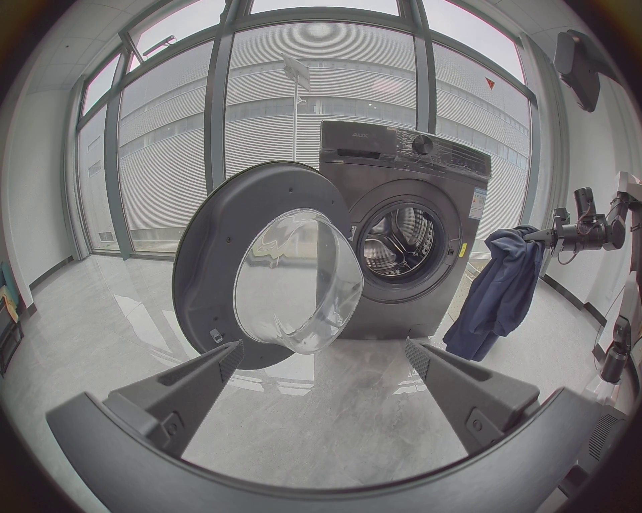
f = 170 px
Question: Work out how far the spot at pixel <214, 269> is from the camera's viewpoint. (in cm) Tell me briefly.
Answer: It's about 21.2 cm away.

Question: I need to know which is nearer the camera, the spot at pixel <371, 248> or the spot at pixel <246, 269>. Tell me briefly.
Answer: I'd say the spot at pixel <246, 269>.

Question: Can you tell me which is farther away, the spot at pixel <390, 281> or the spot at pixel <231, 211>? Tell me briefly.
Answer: The spot at pixel <390, 281>, it's more distant.

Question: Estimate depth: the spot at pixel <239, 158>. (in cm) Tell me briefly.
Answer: The camera is 110.8 cm from the spot at pixel <239, 158>.

